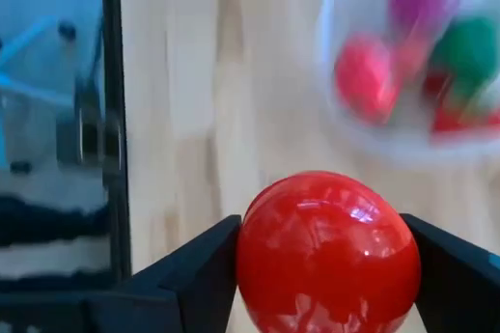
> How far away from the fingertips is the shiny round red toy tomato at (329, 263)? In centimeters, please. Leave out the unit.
3.2
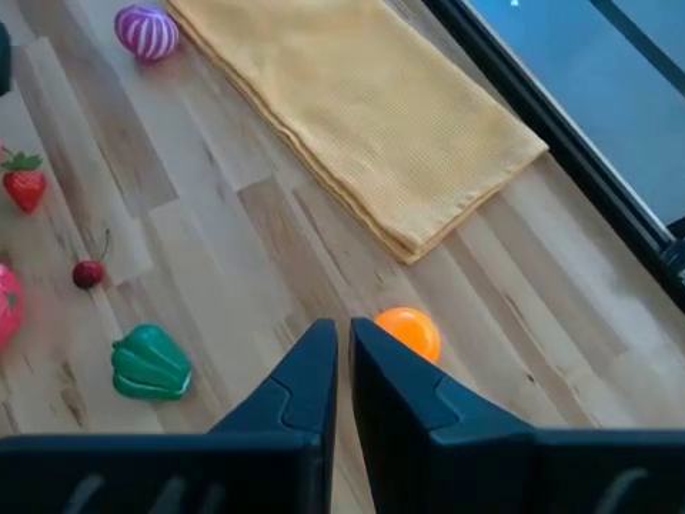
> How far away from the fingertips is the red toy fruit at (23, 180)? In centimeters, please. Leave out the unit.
37.2
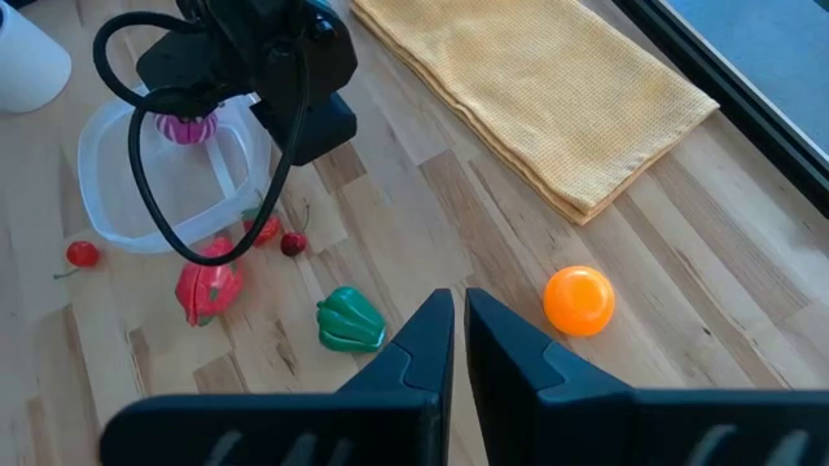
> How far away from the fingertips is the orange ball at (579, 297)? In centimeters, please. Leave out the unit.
25.3
